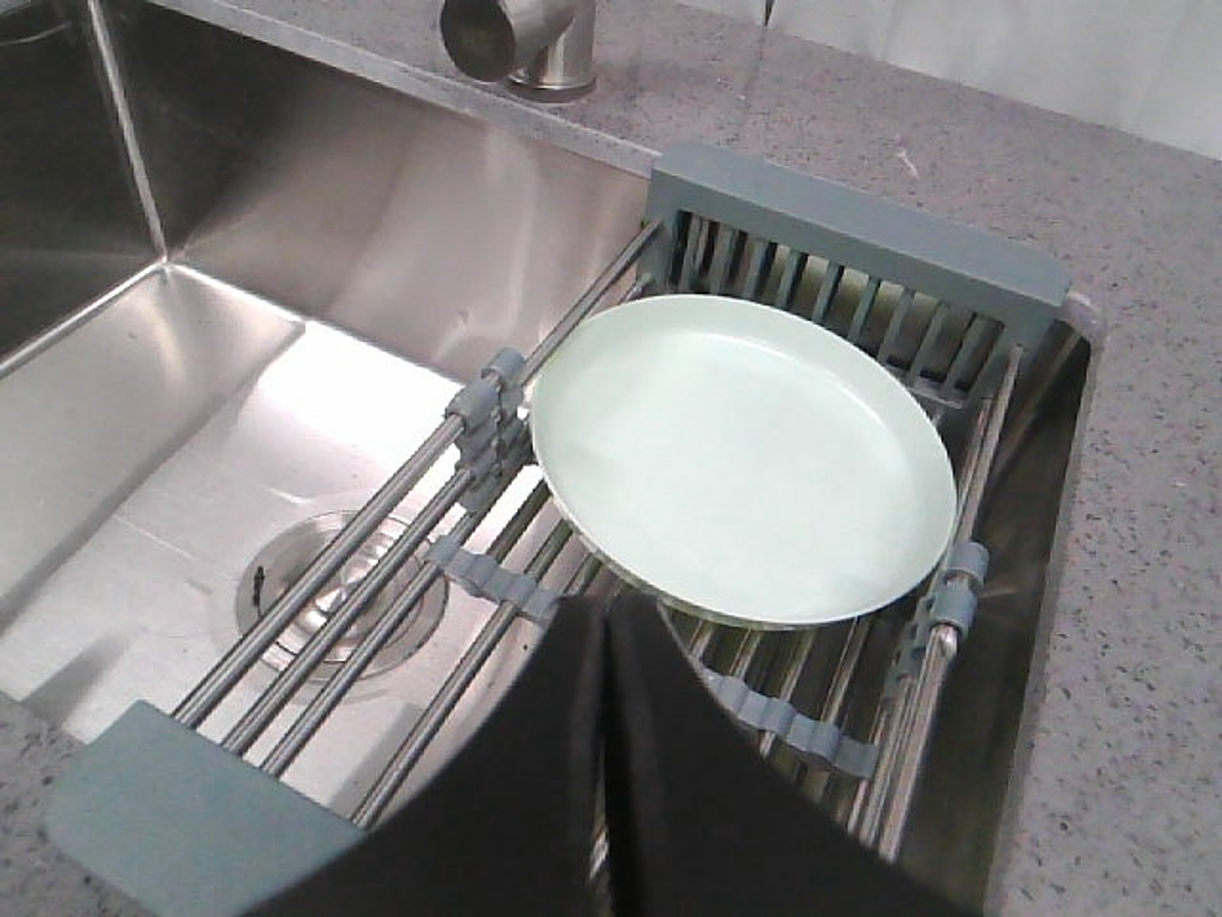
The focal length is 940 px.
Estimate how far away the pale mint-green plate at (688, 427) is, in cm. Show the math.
Physical size ≈ 16.9 cm
Edge pixels: (564, 344), (919, 581)
Size in pixels = √((919 − 564)² + (581 − 344)²) = 427 px
Depth = focal length × physical size / size in pixels = 940 × 16.9 / 427 = 37.2 cm
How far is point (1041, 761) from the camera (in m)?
0.261
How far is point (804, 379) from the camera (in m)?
0.409
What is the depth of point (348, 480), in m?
0.559
